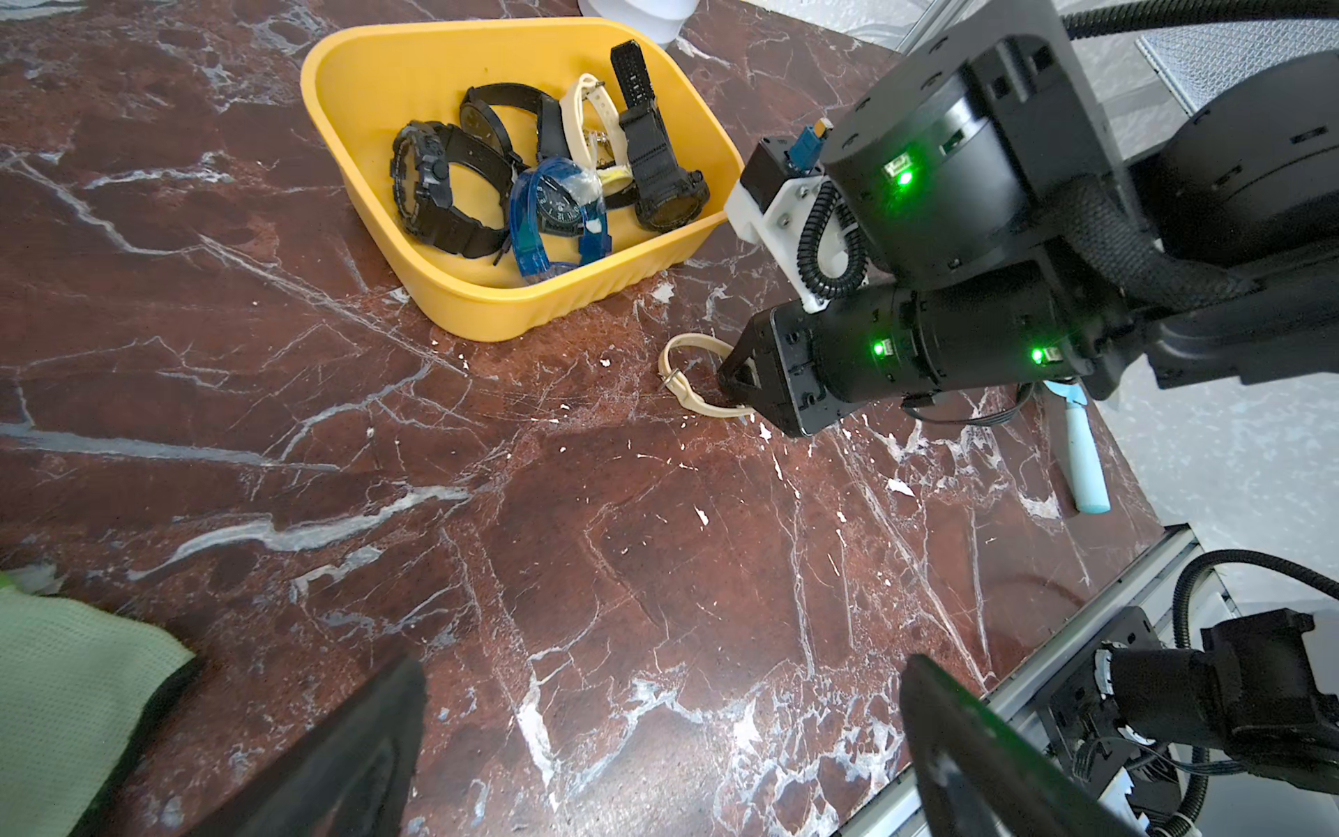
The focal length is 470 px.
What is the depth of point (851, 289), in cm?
23.8
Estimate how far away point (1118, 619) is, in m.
0.432
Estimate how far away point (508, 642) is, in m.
0.232
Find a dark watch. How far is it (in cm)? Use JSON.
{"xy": [481, 123], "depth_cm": 29.4}
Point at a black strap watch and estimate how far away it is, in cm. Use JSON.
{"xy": [429, 146], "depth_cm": 24.8}
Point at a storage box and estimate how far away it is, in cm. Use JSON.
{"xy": [383, 77], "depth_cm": 26.0}
